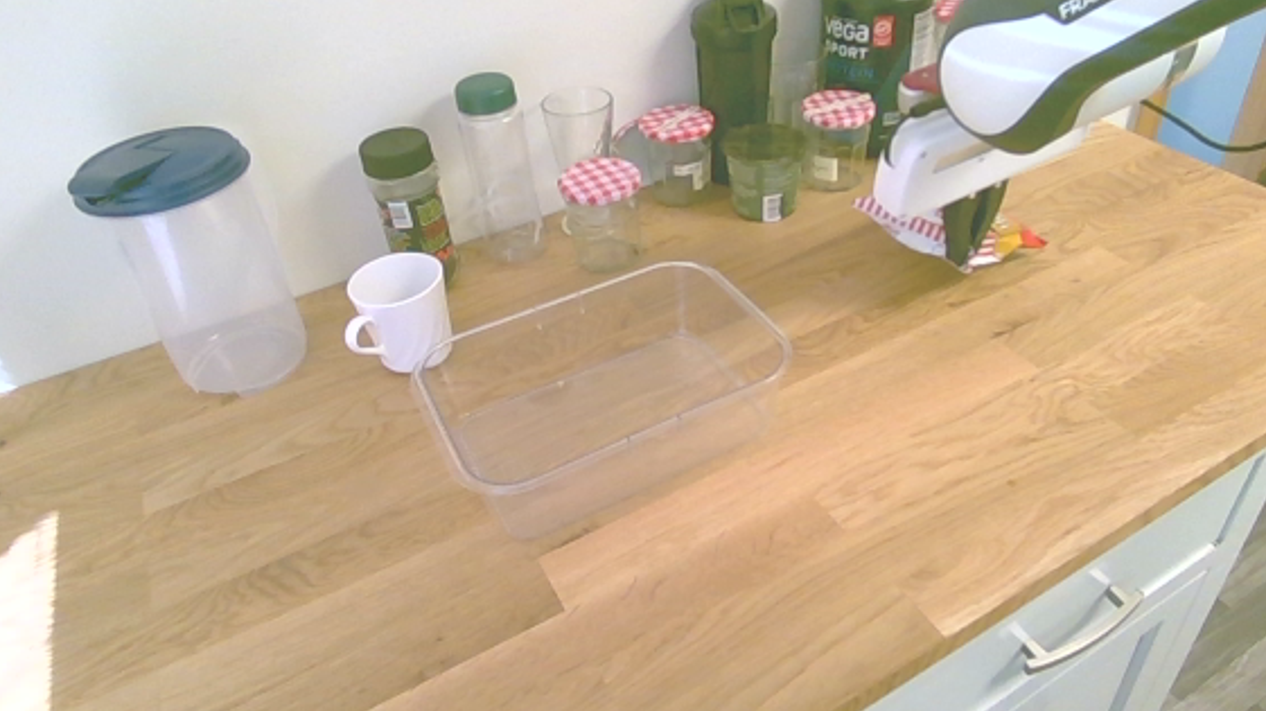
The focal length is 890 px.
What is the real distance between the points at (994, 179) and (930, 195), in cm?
6.5
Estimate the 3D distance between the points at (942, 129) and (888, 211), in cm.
7.2
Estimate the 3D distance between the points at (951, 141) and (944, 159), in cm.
1.8
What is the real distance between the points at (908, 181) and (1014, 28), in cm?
19.1
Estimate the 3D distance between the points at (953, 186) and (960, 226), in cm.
7.0
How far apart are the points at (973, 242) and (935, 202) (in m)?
0.097
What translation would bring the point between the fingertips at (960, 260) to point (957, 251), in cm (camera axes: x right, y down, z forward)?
-0.9, -0.7, -2.0
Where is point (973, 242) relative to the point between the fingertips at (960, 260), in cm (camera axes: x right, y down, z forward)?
0.2, -1.4, -3.0
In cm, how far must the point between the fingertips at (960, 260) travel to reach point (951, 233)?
3.8
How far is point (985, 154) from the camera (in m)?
0.689
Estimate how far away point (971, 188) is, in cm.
70.6
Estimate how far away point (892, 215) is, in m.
0.687
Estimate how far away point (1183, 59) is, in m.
0.519
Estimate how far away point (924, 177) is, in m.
0.670
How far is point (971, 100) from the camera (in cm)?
51.7
